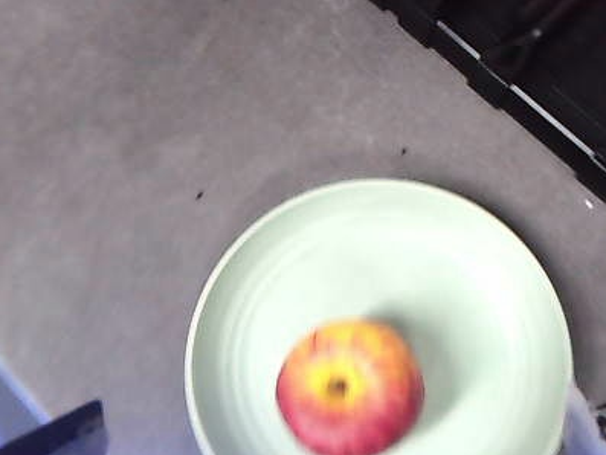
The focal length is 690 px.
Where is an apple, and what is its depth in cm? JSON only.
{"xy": [351, 391], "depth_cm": 31.1}
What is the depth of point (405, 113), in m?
0.395
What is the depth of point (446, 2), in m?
0.368
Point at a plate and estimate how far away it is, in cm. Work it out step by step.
Position in the image: (483, 306)
Edge pixels: (185, 373), (571, 373)
Size in pixels = 571 - 185 = 386 px
True size ~ 19.8 cm
Distance = focal length * true size / size in pixels = 690 * 19.8 / 386 = 35.4 cm
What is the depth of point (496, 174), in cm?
38.5
